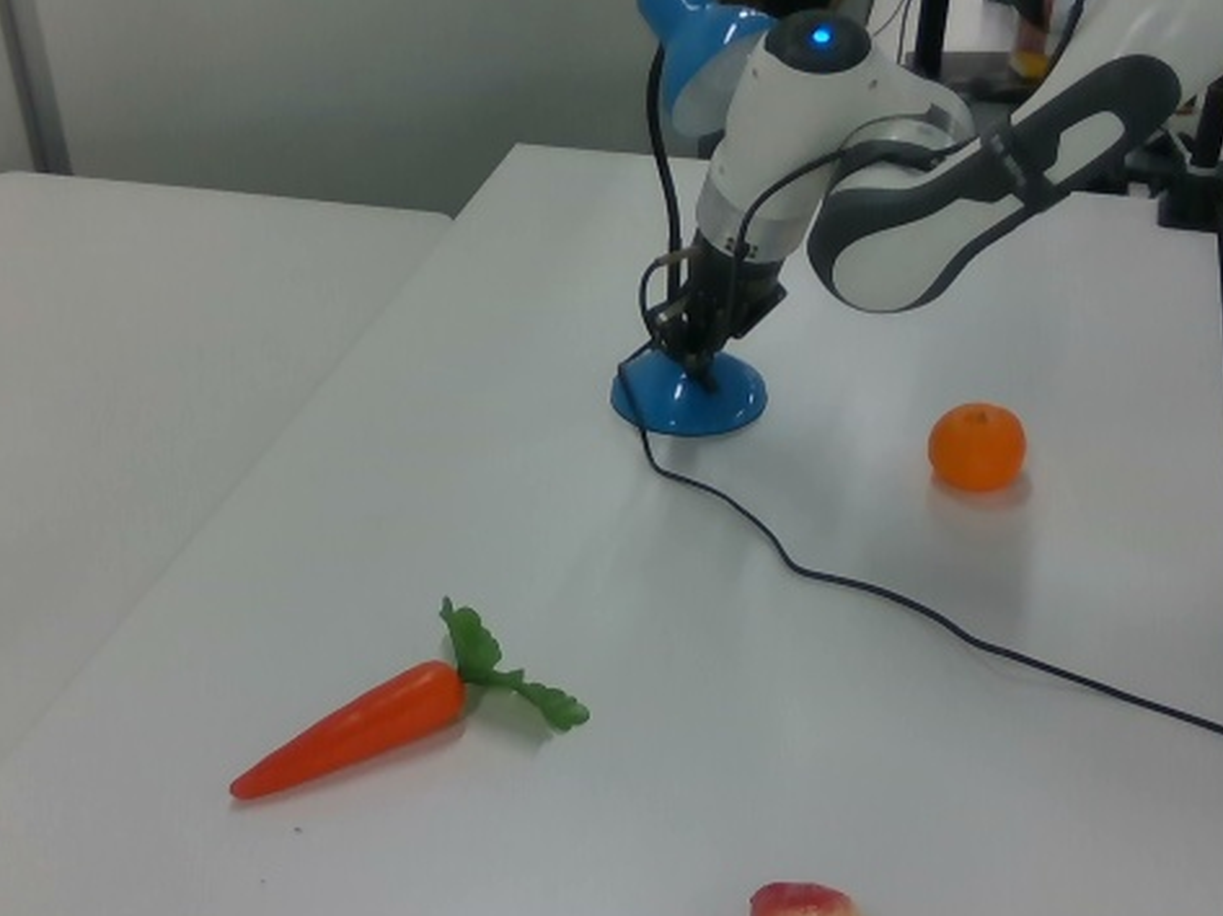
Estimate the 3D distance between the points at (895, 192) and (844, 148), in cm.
8.6
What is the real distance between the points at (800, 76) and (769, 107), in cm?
3.2
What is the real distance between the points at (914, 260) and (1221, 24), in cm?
22.4
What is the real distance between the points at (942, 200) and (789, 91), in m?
0.13
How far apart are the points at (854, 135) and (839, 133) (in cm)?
1.6
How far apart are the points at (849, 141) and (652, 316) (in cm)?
23.1
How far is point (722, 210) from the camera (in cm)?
117.1
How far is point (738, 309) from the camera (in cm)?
129.1
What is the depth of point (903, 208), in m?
1.03
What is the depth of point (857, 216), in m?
1.05
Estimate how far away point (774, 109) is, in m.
1.08
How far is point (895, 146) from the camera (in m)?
1.07
